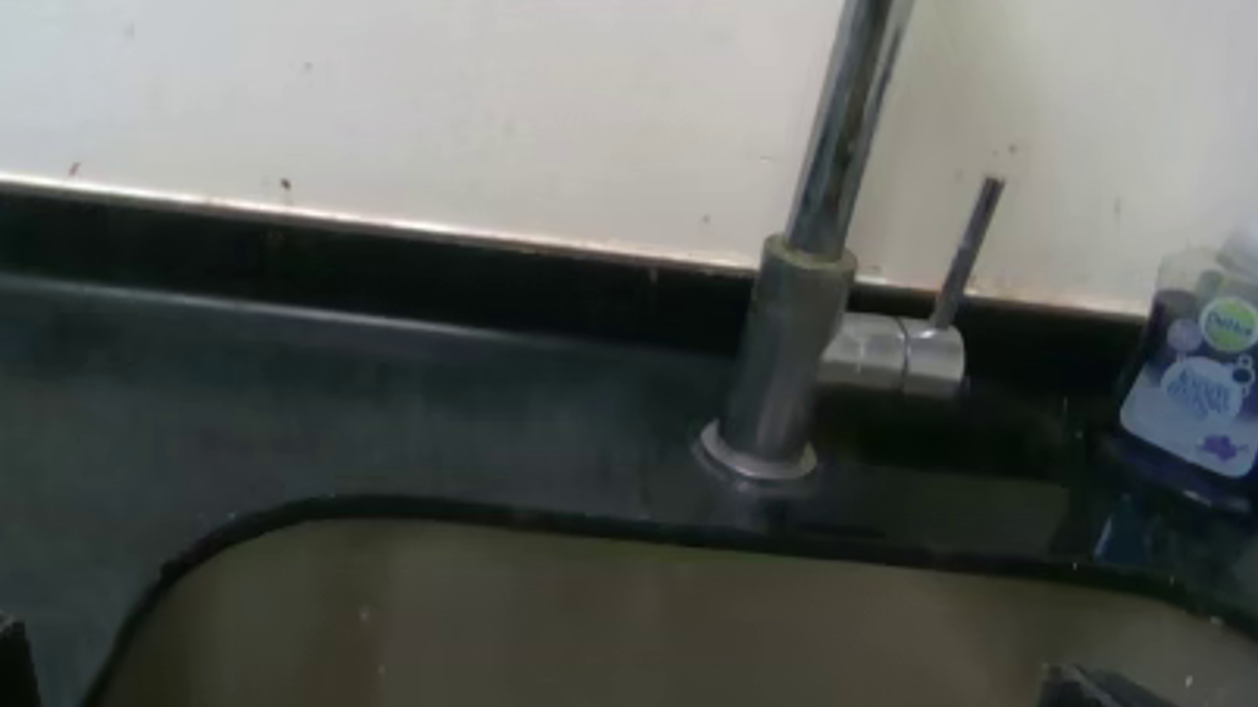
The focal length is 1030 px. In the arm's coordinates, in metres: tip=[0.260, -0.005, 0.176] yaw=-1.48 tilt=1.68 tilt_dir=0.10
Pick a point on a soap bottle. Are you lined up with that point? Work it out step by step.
Soap bottle: at (1256, 336)
Going straight down, the gripper lands: below the picture
Error right in the picture ≈ 0.291 m
Error up in the picture ≈ 0.322 m
Picture right, in the arm's axes = (cos(yaw), sin(yaw)) = (cos(-1.48), sin(-1.48)) = (0.091, -0.996)
Picture up, in the arm's axes = (-sin(yaw), cos(yaw)) = (0.996, 0.091)
Move = error right · picture right + error up · picture up = 0.291 · (0.091, -0.996) + 0.322 · (0.996, 0.091) = (0.347, -0.261) m
Goal = tip + move = (0.260, -0.005) + (0.347, -0.261) = (0.607, -0.266) m
Length of the move = √(0.347² + (-0.261)²) = 0.434 m
Lined up (within 0.02 m)? 0.434 ≥ 0.02, so no
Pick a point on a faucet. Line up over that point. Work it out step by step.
Faucet: at (808, 345)
Going straight down, the gripper lands: below the picture
Error right in the picture ≈ 0.102 m
Error up in the picture ≈ 0.299 m
Picture right, in the arm's axes = (cos(yaw), sin(yaw)) = (cos(-1.48), sin(-1.48)) = (0.091, -0.996)
Picture up, in the arm's axes = (-sin(yaw), cos(yaw)) = (0.996, 0.091)
Move = error right · picture right + error up · picture up = 0.102 · (0.091, -0.996) + 0.299 · (0.996, 0.091) = (0.307, -0.074) m
Goal = tip + move = (0.260, -0.005) + (0.307, -0.074) = (0.567, -0.079) m
Length of the move = √(0.307² + (-0.074)²) = 0.316 m
Already lined up (within 0.02 m)? 0.316 ≥ 0.02, so no
